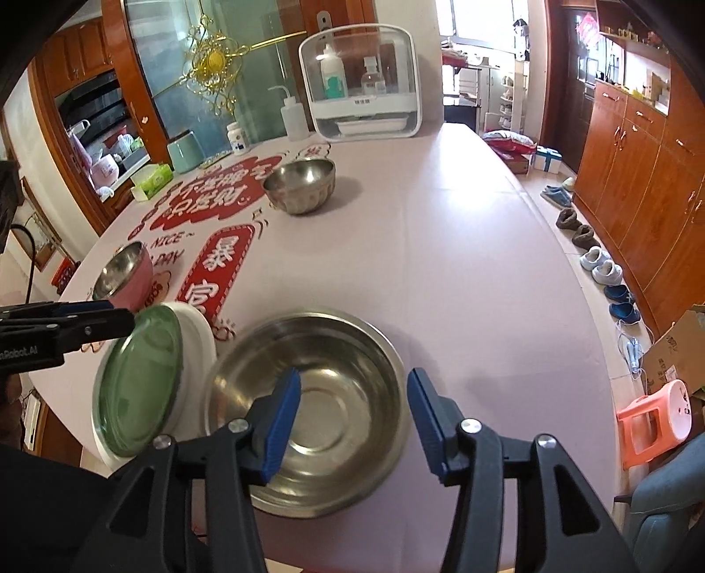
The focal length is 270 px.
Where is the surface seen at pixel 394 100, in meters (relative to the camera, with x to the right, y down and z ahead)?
(0.087, -0.434, 0.449)

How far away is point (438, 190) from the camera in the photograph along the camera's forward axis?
376 mm

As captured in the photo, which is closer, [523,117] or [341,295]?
[341,295]

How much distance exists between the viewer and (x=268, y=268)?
31.9 cm

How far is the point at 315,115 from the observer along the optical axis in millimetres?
501

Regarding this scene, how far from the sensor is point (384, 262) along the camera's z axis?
0.297 metres

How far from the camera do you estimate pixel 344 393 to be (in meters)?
0.214

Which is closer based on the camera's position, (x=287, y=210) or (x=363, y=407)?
(x=363, y=407)

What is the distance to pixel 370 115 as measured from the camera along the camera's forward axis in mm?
482

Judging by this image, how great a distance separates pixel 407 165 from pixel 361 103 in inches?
7.68

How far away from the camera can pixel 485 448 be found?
63mm

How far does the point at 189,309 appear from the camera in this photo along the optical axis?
27.3cm

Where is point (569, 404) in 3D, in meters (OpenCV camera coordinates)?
(0.191, 0.089, 0.168)

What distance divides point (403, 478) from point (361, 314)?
15.3 centimetres

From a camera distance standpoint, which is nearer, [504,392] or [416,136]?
[504,392]

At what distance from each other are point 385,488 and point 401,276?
0.204m

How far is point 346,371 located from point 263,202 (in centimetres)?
34.7

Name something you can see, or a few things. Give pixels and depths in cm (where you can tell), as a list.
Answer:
- orange stool (657, 423)
- white dish cabinet (361, 84): 45.4 cm
- smaller steel bowl (302, 185)
- wide steel bowl (335, 397): 21.3 cm
